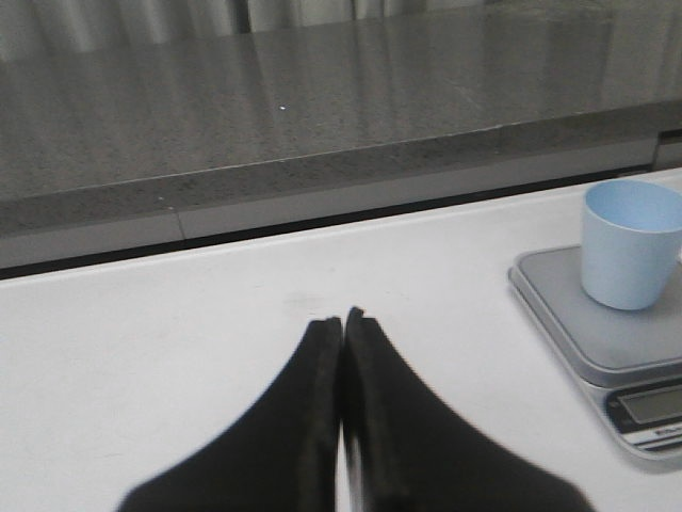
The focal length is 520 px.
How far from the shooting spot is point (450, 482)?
61 millimetres

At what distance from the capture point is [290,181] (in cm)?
57.8

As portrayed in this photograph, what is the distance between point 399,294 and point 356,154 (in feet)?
0.54

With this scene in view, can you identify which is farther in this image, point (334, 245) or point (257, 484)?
point (334, 245)

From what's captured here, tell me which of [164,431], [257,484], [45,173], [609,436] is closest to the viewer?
[257,484]

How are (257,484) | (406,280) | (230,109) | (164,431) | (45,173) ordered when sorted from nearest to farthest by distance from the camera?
(257,484) → (164,431) → (406,280) → (45,173) → (230,109)

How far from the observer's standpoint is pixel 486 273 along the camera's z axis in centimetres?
52.6

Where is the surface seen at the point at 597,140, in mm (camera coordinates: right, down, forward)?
(300, -108, 619)

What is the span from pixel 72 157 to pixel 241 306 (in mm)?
284

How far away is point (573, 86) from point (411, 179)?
0.25 m

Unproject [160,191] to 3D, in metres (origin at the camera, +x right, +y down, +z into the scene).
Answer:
(-0.193, -0.044, 0.559)

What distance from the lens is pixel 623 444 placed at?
13.36 inches

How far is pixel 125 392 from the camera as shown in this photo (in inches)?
17.15

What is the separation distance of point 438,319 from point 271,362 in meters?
0.15

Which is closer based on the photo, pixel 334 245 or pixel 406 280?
pixel 406 280

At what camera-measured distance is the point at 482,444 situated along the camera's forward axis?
0.228ft

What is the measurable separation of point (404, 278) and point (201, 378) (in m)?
0.21

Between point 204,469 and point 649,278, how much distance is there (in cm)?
40.8

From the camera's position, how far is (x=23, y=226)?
1.819 ft

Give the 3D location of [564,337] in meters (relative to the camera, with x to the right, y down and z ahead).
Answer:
(0.170, 0.080, 0.402)

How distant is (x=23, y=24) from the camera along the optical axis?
1.01 m

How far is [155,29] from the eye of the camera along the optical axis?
1074 mm

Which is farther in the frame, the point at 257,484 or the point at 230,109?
the point at 230,109
